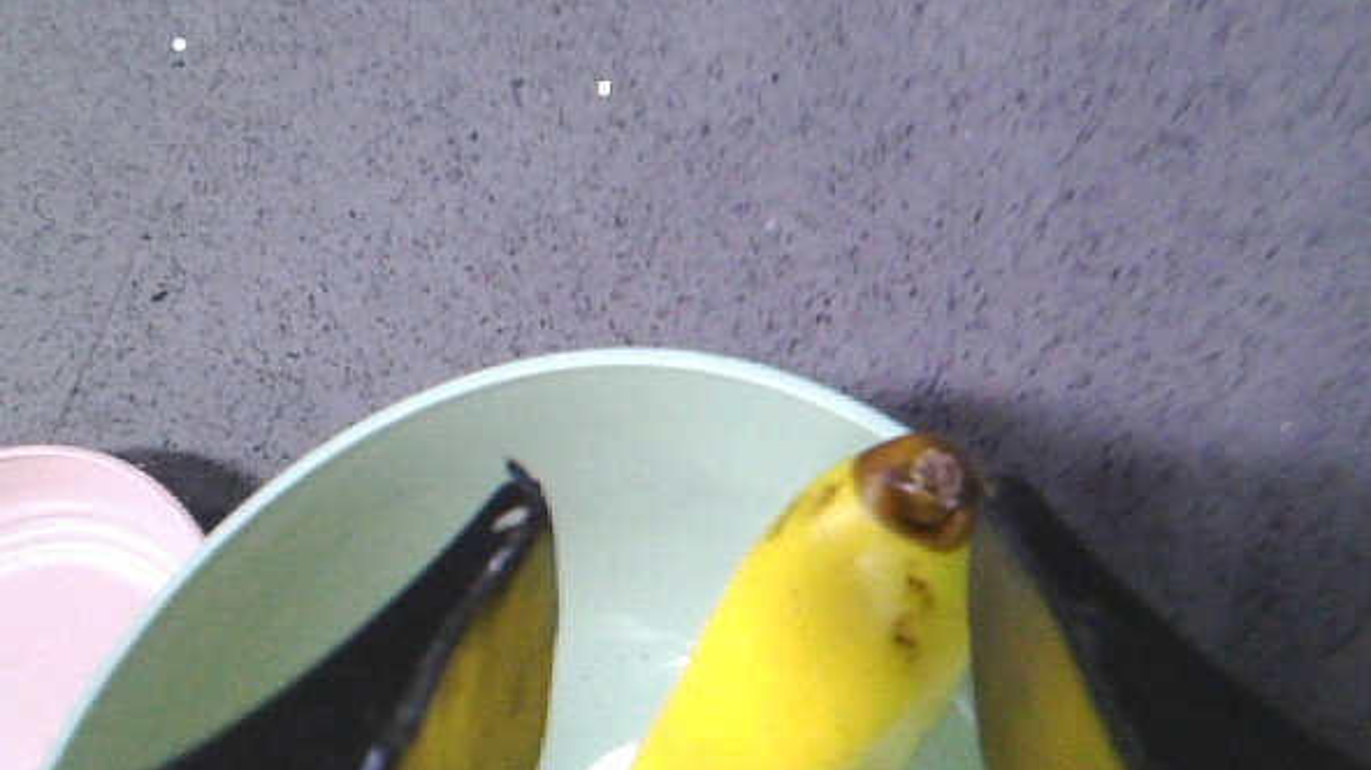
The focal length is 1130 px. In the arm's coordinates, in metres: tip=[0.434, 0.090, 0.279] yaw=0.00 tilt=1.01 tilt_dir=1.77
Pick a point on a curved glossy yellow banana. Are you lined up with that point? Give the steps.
Curved glossy yellow banana: at (831, 650)
Where the gripper would land, going straight down: (872, 680)
Gap right in the image: about -0.005 m
Gap up in the image: about 0.004 m
Image right, in the arm's axes = (cos(yaw), sin(yaw)) = (cos(0.00), sin(0.00)) = (1.000, 0.000)
Image up, in the arm's axes = (-sin(yaw), cos(yaw)) = (0.000, 1.000)
Move = gap right * image right + gap up * image up = -0.005 * (1.000, 0.000) + 0.004 * (0.000, 1.000) = (-0.005, 0.004) m
Target = tip + move = (0.434, 0.090) + (-0.005, 0.004) = (0.429, 0.094) m
Length of the move = sqrt((-0.005)^2 + 0.004^2) = 0.006 m
Lined up (within 0.02 m)? 0.006 < 0.02, so yes
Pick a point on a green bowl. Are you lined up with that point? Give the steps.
Green bowl: at (666, 458)
Where the gripper would land, going straight down: (872, 680)
Gap right in the image: about -0.043 m
Gap up in the image: about 0.054 m
Image right, in the arm's axes = (cos(yaw), sin(yaw)) = (cos(0.00), sin(0.00)) = (1.000, 0.000)
Image up, in the arm's axes = (-sin(yaw), cos(yaw)) = (0.000, 1.000)
Move = gap right * image right + gap up * image up = -0.043 * (1.000, 0.000) + 0.054 * (0.000, 1.000) = (-0.043, 0.054) m
Target = tip + move = (0.434, 0.090) + (-0.043, 0.054) = (0.391, 0.144) m
Length of the move = sqrt((-0.043)^2 + 0.054^2) = 0.069 m
Lined up (within 0.02 m)? 0.069 >= 0.02, so no
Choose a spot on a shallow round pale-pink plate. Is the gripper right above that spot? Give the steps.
Shallow round pale-pink plate: at (96, 539)
Where the gripper would land, going straight down: (872, 680)
Gap right in the image: about -0.229 m
Gap up in the image: about 0.082 m
Image right, in the arm's axes = (cos(yaw), sin(yaw)) = (cos(0.00), sin(0.00)) = (1.000, 0.000)
Image up, in the arm's axes = (-sin(yaw), cos(yaw)) = (0.000, 1.000)
Move = gap right * image right + gap up * image up = -0.229 * (1.000, 0.000) + 0.082 * (0.000, 1.000) = (-0.229, 0.082) m
Target = tip + move = (0.434, 0.090) + (-0.229, 0.082) = (0.205, 0.172) m
Length of the move = sqrt((-0.229)^2 + 0.082^2) = 0.243 m
Lined up (within 0.02 m)? 0.243 >= 0.02, so no
